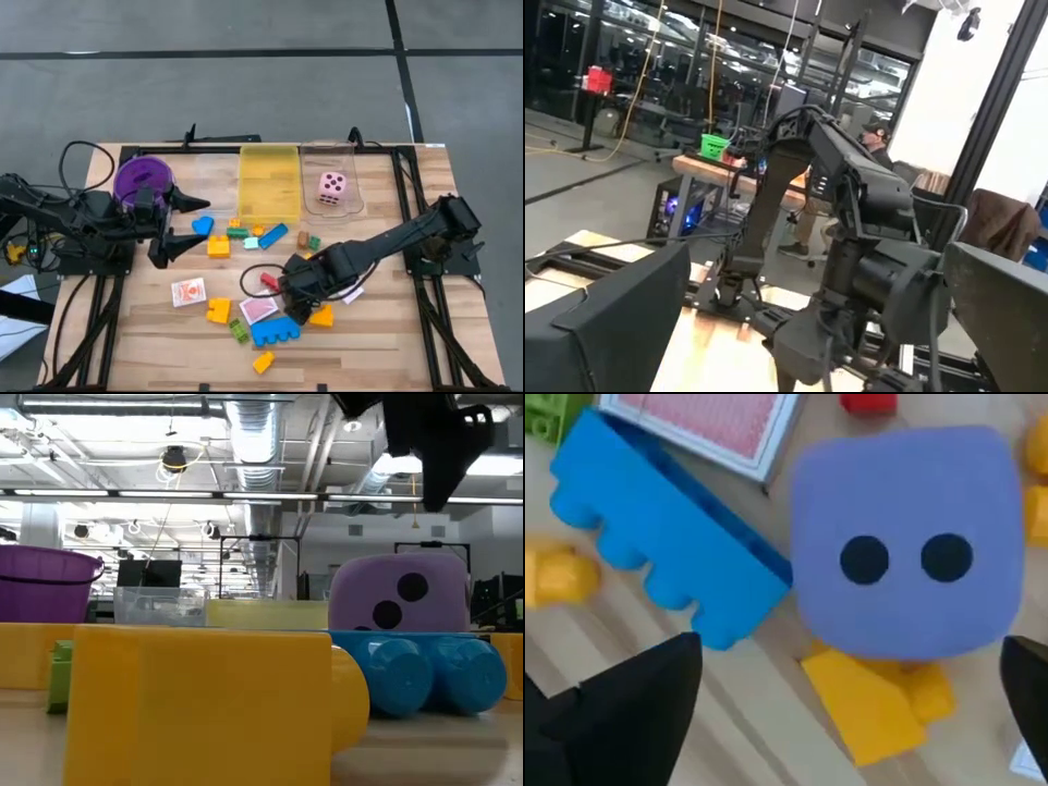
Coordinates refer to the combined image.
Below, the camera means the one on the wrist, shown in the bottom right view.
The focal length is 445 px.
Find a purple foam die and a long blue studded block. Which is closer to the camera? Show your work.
Purple foam die: at (906, 562), depth ≈ 15.1 cm
Long blue studded block: at (670, 553), depth ≈ 21.7 cm
Depths: 15.1 < 21.7
Closer: purple foam die
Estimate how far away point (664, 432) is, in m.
0.215
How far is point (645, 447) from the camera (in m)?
0.217
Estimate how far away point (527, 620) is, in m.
0.273
